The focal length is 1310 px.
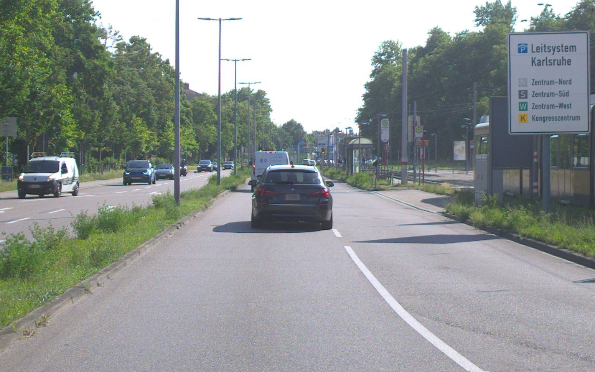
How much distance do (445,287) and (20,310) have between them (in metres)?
6.25

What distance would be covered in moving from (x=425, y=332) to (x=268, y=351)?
184 centimetres

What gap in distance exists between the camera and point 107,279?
16.1 meters

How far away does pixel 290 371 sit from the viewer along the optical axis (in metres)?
9.63

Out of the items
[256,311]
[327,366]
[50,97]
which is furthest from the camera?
[50,97]

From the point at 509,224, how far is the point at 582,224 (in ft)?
8.65

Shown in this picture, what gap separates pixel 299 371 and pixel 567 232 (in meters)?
15.5

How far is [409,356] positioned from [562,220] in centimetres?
1839

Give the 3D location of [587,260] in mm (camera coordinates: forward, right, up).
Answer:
(21118, 4633, -1176)

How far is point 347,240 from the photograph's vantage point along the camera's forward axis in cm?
2572

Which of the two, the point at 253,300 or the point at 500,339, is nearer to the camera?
the point at 500,339

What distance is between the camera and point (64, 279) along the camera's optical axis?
15.0m

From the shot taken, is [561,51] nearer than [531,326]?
No

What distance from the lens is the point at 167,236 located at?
24799 mm

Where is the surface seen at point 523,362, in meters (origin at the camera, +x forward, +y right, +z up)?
(10.16, 1.74, -1.35)

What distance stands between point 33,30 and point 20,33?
82 cm

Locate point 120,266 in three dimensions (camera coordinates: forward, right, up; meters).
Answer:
(18.14, -2.44, -1.11)

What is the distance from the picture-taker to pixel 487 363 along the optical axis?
10173mm

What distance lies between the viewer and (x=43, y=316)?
473 inches

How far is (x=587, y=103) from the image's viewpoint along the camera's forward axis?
101 ft

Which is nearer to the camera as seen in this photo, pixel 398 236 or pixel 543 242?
pixel 543 242

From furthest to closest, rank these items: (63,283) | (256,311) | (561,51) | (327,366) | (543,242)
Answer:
(561,51) > (543,242) > (63,283) > (256,311) > (327,366)

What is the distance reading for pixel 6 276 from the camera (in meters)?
15.2
